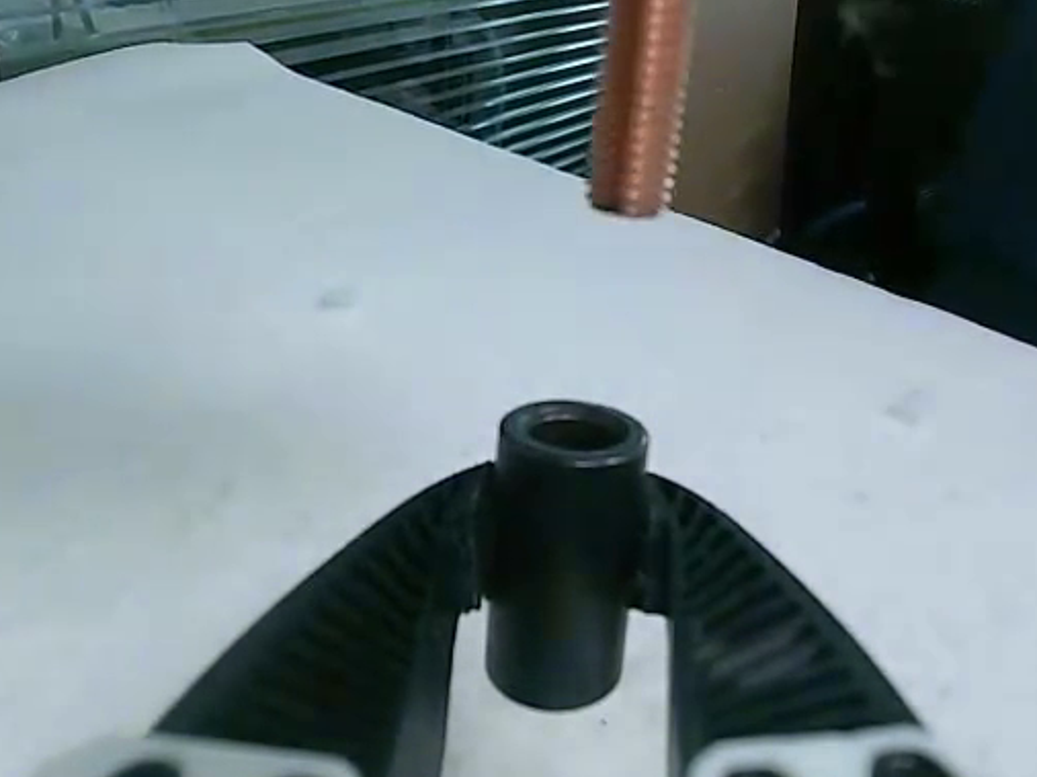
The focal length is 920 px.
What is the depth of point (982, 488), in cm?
33.5
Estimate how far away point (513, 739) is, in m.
0.24
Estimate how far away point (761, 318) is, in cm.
42.3
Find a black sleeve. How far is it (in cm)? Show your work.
Location: (562, 552)
Edges: (542, 707), (577, 402)
Span in pixels = √((577 - 542)² + (707 - 402)²) = 307 px
True span ≈ 4.1 cm
Distance = focal length × true span / span in pixels = 920 × 4.1 / 307 = 12.3 cm
